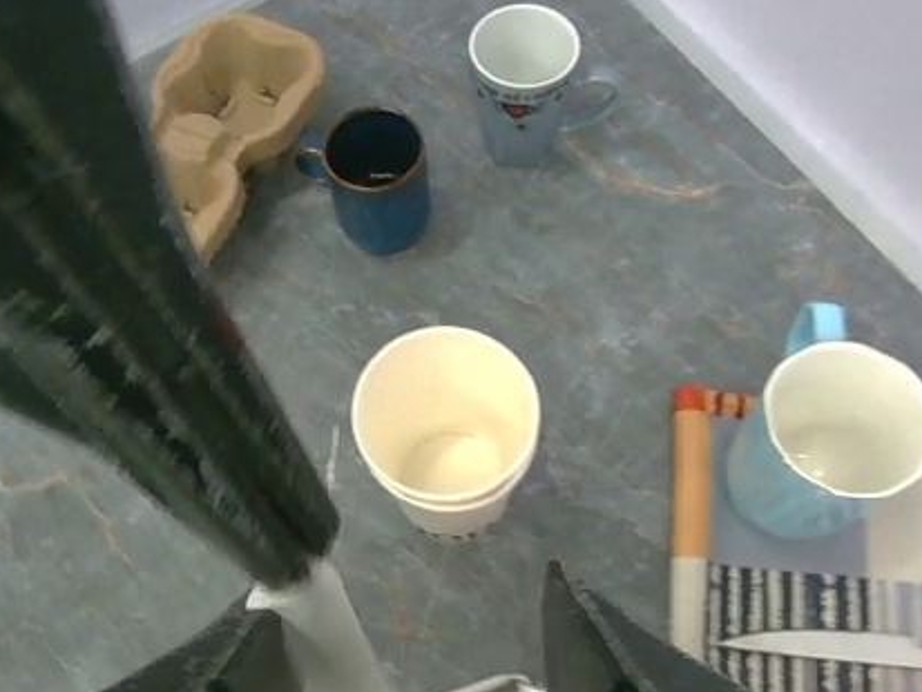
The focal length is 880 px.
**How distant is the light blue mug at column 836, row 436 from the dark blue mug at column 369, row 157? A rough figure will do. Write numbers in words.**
Thirty-three centimetres.

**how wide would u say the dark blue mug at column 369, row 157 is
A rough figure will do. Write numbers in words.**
Seven centimetres.

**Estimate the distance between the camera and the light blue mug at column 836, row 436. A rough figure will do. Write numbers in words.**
Forty-eight centimetres.

